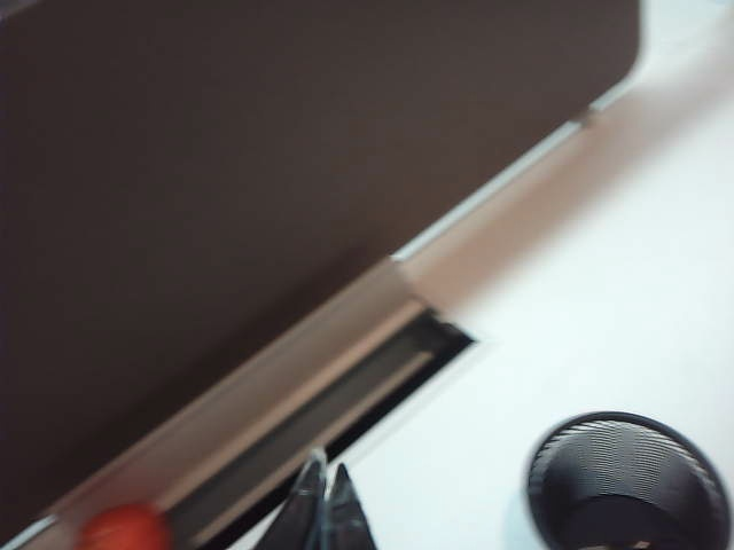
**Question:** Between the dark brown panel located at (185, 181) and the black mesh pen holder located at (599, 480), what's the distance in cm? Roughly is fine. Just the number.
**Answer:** 34

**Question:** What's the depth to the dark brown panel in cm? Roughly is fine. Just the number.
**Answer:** 38

